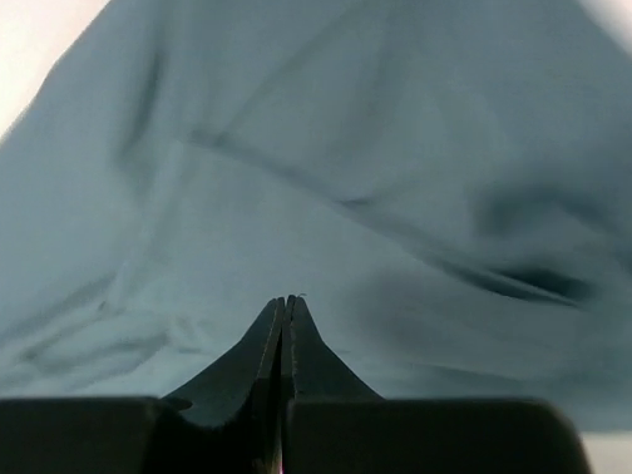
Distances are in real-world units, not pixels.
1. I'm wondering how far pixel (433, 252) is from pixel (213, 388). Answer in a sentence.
The distance separating pixel (213, 388) and pixel (433, 252) is roughly 147mm.
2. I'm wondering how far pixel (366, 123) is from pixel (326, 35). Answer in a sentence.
The distance separating pixel (326, 35) and pixel (366, 123) is roughly 38mm.
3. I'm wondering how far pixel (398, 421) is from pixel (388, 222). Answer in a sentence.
The distance separating pixel (388, 222) and pixel (398, 421) is roughly 186mm.
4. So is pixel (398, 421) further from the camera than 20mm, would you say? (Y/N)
Y
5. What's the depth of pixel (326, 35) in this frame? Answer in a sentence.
The camera is separated from pixel (326, 35) by 200mm.
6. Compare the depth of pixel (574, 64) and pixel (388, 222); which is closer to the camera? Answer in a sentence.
Between pixel (574, 64) and pixel (388, 222), the one closer to the camera is pixel (574, 64).
